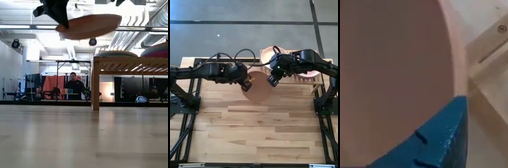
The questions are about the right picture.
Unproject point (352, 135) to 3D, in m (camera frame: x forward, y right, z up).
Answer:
(0.248, -0.054, -0.040)

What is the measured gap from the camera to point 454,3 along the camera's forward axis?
467mm

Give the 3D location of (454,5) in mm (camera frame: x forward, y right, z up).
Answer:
(467, 50, 129)

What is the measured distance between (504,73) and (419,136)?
0.21 m

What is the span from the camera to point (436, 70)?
0.581 ft

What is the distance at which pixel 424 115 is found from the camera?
0.19 m

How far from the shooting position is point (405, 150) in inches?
2.68

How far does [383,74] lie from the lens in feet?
0.71

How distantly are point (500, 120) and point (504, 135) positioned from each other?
0.17 m

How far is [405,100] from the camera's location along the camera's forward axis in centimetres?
20.2

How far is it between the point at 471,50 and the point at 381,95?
10.6 centimetres

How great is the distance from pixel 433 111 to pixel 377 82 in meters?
0.06

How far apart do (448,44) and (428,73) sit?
2.5 cm

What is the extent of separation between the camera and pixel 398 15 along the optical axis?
19.6 cm

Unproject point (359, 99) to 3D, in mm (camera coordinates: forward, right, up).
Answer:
(238, -48, -11)

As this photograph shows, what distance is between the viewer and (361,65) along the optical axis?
23.1 cm

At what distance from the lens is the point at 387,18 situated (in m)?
0.20
